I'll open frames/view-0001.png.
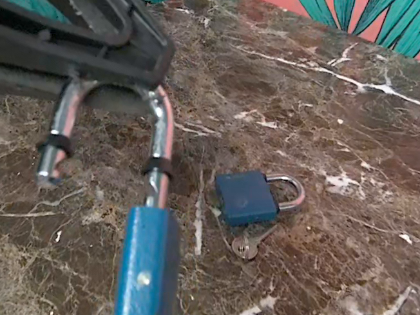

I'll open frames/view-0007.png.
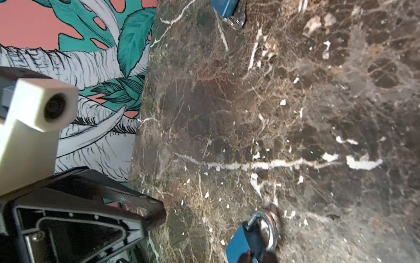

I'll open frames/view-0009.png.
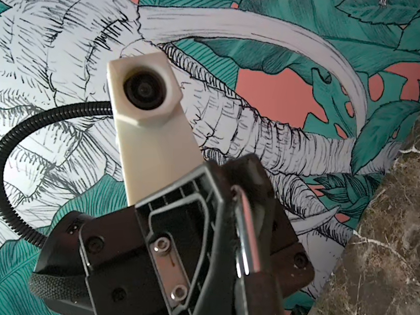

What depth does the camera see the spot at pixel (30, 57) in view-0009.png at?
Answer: 62.6 centimetres.
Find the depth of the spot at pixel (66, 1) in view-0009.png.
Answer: 61.1 centimetres.
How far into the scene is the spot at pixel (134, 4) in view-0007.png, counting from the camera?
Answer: 63.2 centimetres.
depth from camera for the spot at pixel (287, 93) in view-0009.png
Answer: 62.1 centimetres.
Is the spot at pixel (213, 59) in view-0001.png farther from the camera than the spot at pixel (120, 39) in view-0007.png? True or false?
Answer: False.
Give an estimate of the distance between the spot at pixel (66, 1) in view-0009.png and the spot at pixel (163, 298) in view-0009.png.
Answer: 57.8 centimetres.
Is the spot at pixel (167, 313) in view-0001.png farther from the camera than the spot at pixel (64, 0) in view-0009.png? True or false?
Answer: False.
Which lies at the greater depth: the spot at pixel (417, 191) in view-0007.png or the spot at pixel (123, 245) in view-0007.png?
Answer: The spot at pixel (123, 245) in view-0007.png.
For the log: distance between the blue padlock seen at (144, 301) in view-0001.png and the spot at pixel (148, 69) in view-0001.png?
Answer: 5.2 centimetres.
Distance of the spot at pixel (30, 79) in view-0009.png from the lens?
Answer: 63.1 centimetres.
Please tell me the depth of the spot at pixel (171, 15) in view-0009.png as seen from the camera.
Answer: 61.0 centimetres.
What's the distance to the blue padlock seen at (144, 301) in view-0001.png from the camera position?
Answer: 9.4 centimetres.
